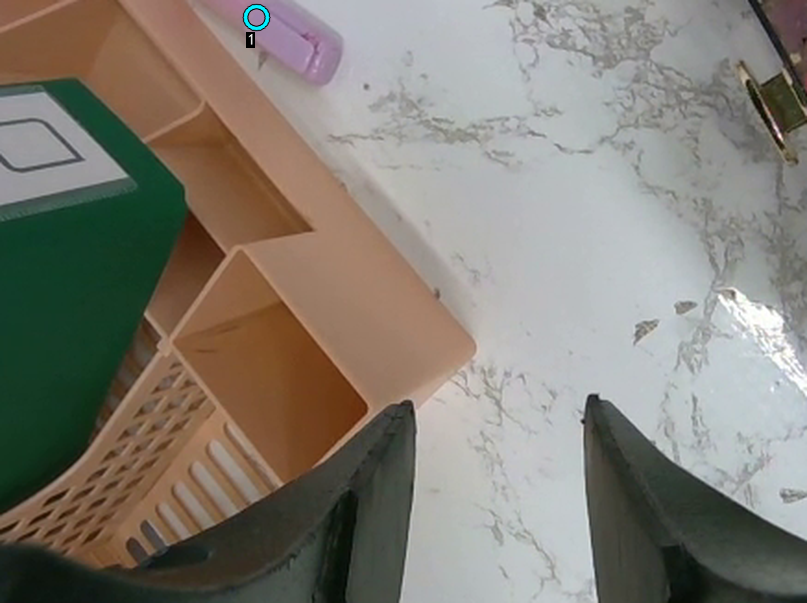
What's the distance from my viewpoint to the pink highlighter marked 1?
about 0.333 metres
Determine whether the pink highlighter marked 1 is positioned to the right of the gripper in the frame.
nope
